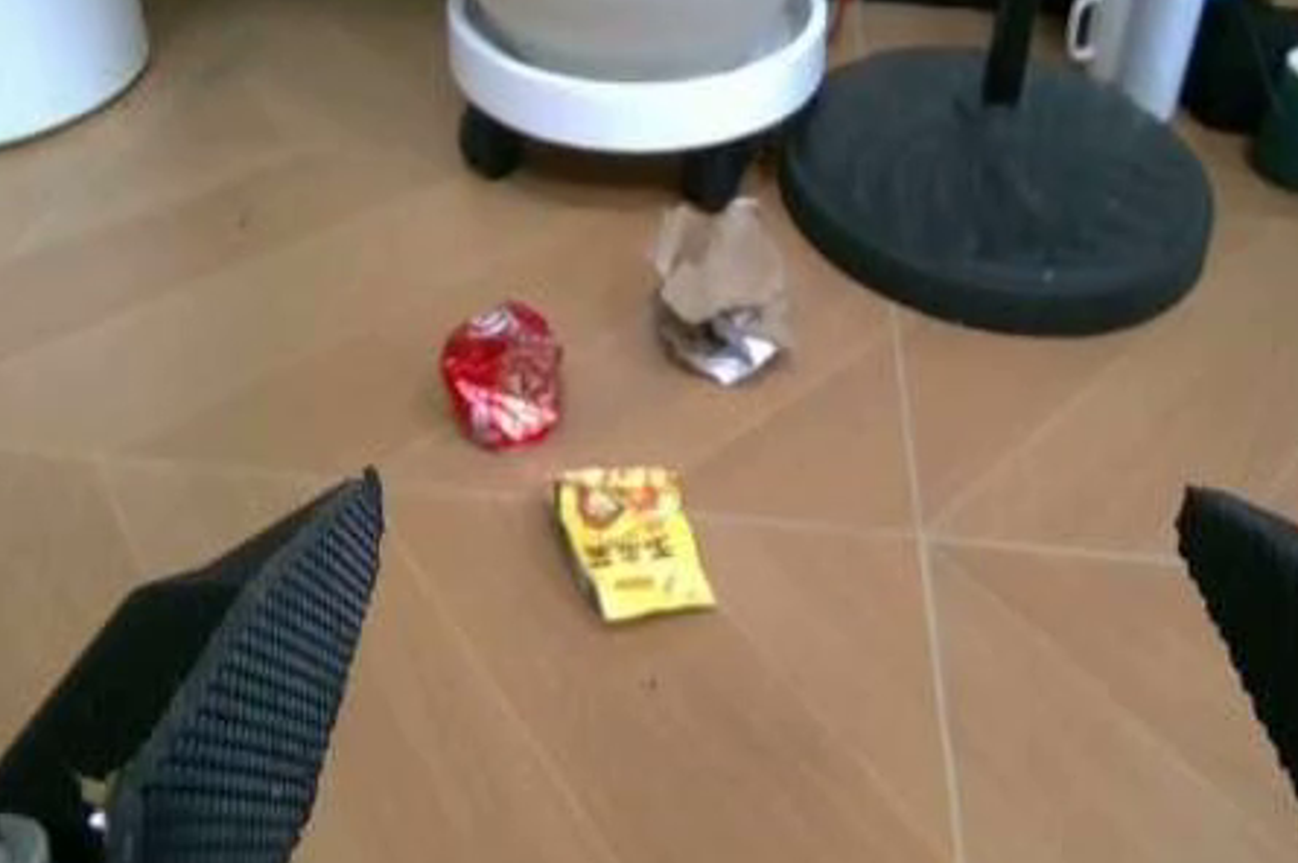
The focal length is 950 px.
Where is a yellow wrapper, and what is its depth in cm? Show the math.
Position in the image: (625, 529)
Endpoints: (608, 470), (651, 612)
Apparent size = sqrt((651 - 608)^2 + (612 - 470)^2) = 148 px
Real size: about 9.8 cm
Depth = focal length * real size / apparent size = 950 * 9.8 / 148 = 62.9 cm
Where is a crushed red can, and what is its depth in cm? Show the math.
Position in the image: (503, 354)
Endpoints: (454, 404), (561, 351)
Apparent size = sqrt((561 - 454)^2 + (404 - 351)^2) = 119 px
Real size: about 8.4 cm
Depth = focal length * real size / apparent size = 950 * 8.4 / 119 = 67.1 cm
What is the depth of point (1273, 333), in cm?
82.2
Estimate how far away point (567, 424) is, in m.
0.731
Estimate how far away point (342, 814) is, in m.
0.524
